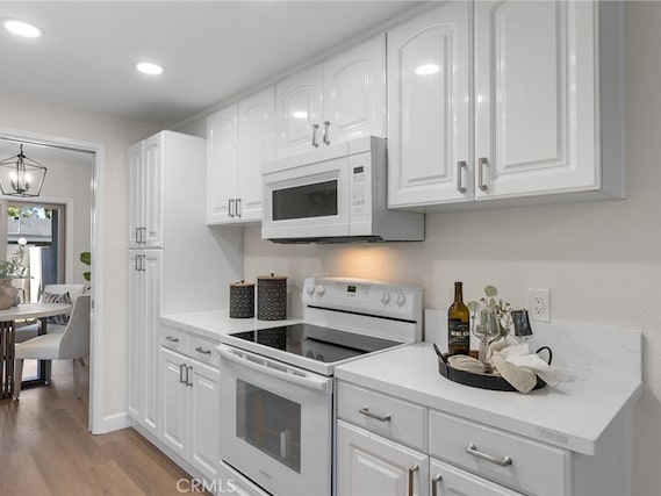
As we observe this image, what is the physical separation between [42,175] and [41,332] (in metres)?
1.84

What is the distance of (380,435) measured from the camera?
141 centimetres

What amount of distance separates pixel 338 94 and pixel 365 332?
3.72ft

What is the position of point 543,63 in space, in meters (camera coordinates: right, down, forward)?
(0.65, -0.57, 1.35)

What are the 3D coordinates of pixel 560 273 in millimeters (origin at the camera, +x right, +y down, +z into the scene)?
(833, 93, 1597)

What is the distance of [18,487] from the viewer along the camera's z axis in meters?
2.26

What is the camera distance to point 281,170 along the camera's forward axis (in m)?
2.15

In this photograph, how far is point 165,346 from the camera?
8.58 feet

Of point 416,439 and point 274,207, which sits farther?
point 274,207

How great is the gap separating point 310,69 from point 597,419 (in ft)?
6.09

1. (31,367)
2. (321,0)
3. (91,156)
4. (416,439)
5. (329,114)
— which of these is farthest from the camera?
(31,367)

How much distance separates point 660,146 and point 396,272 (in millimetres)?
1102

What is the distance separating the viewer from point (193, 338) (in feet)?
7.75

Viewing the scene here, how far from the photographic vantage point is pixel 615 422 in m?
1.16

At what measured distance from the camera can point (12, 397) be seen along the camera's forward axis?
11.9 feet

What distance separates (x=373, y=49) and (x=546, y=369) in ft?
4.59

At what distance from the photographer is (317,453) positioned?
1.57 metres

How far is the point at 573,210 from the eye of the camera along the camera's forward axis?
5.14ft

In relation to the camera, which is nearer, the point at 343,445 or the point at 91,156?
the point at 343,445

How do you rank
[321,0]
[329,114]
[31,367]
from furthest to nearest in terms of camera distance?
[31,367] → [329,114] → [321,0]

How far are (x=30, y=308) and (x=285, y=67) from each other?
11.2 ft

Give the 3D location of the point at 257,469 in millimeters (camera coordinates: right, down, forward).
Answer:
(-318, 962, 1860)
